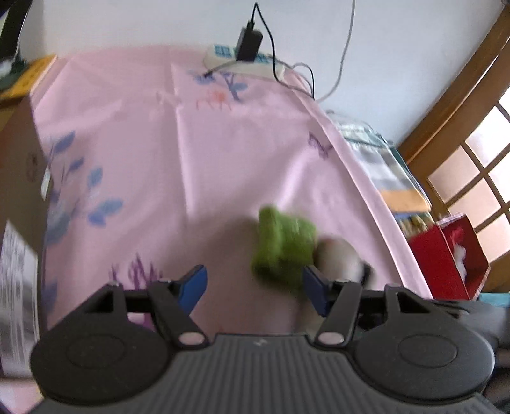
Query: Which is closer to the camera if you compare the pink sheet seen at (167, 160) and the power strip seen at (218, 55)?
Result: pink sheet
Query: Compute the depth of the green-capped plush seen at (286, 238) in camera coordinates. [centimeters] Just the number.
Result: 20.4
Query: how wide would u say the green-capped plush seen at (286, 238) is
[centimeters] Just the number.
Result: 4.6
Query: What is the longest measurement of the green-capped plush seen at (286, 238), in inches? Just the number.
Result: 2.7
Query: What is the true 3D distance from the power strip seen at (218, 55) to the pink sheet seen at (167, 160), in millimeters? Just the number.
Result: 294
